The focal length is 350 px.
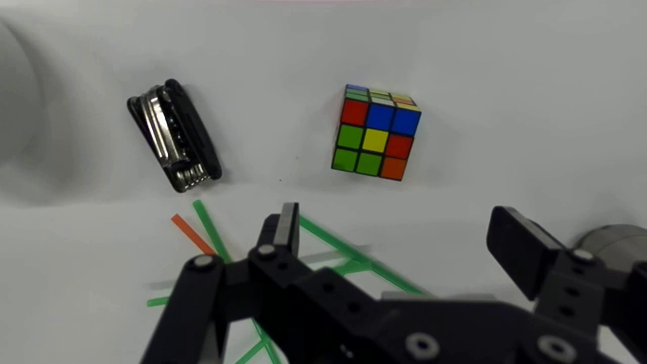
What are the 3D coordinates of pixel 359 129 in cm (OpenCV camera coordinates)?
(2.8, -3.6, 24.1)

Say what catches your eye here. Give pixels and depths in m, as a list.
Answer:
- black multi-tool (175, 133): 0.281 m
- cube (376, 136): 0.242 m

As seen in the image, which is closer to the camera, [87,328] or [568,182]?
[568,182]

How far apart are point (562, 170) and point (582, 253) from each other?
0.22m

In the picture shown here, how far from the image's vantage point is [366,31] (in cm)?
26.2

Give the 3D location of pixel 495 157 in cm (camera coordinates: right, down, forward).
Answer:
(15.2, -2.1, 29.6)

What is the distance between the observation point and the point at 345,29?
0.861 ft

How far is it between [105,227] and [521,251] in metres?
0.37

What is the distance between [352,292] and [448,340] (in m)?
0.03

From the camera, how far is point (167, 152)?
278mm

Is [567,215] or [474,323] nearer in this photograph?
[474,323]

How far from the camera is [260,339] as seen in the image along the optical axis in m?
0.41

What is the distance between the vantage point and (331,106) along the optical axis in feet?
0.95

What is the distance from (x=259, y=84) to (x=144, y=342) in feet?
1.15

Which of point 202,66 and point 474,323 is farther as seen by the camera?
point 202,66

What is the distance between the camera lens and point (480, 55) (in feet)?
0.86

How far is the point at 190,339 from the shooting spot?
7.9 centimetres

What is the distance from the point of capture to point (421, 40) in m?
0.26
